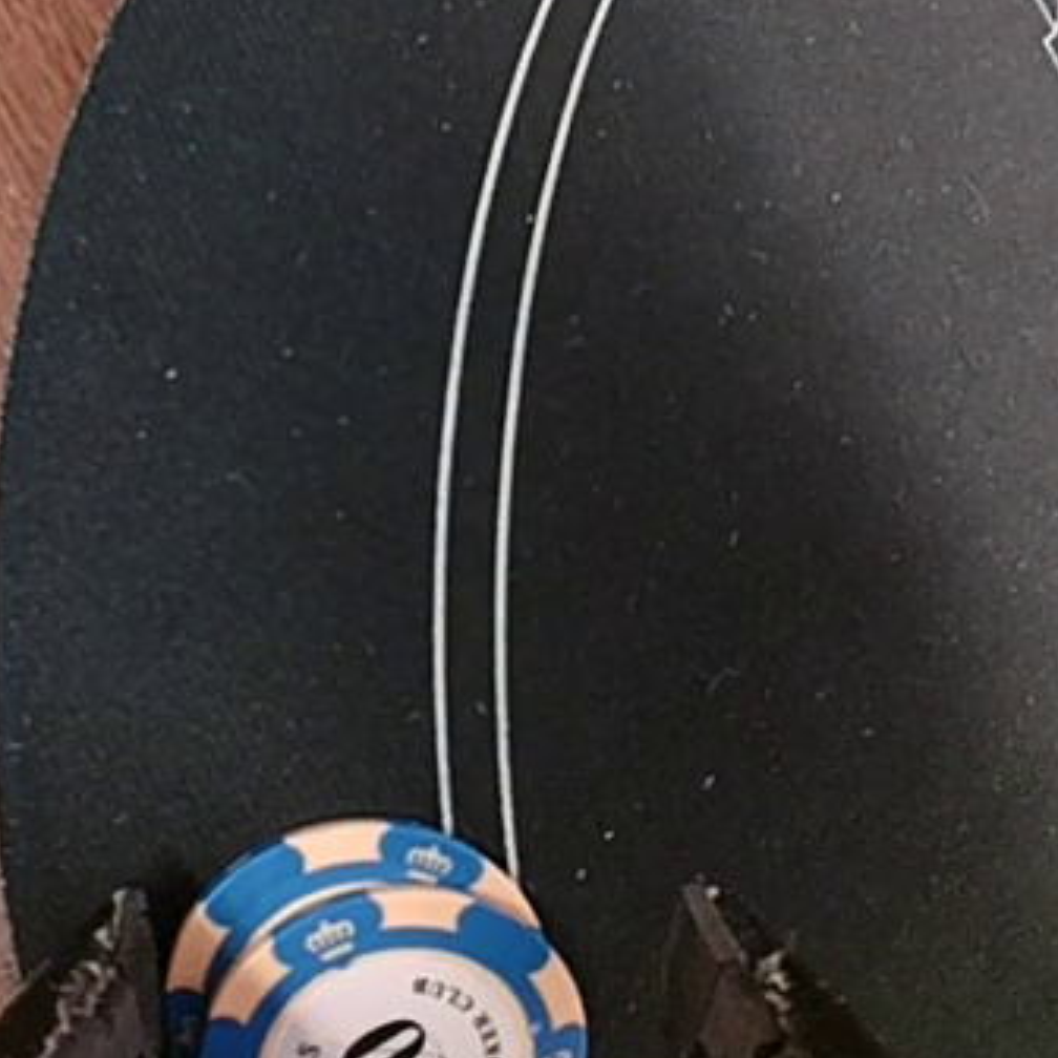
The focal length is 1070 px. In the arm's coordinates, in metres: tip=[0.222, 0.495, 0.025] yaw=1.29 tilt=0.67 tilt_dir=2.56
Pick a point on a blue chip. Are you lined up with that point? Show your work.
Blue chip: at (398, 1018)
Spot straight below the gripper: (420, 953)
Gap right in the picture ≈ -0.004 m
Gap up in the picture ≈ -0.003 m
Picture right, in the arm's axes = (cos(yaw), sin(yaw)) = (cos(1.29), sin(1.29)) = (0.277, 0.961)
Picture up, in the arm's axes = (-sin(yaw), cos(yaw)) = (-0.961, 0.277)
Move = gap right · picture right + gap up · picture up = -0.004 · (0.277, 0.961) + (-0.003) · (-0.961, 0.277) = (0.002, -0.005) m
Target = tip + move = (0.222, 0.495) + (0.002, -0.005) = (0.224, 0.490) m
Distance to move = √(0.002² + (-0.005)²) = 0.005 m
Lined up (within 0.02 m)? 0.005 < 0.02, so yes
